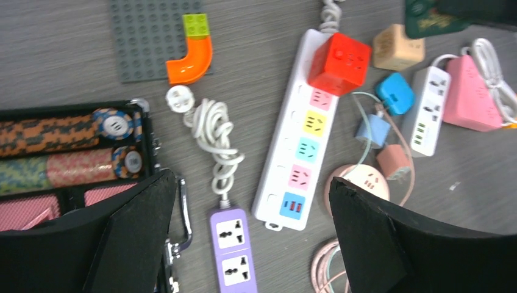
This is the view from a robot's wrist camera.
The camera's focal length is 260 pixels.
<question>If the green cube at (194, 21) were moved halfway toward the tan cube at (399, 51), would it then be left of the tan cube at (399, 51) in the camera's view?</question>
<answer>Yes</answer>
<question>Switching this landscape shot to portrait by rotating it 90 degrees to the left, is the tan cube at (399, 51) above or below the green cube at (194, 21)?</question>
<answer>Above</answer>
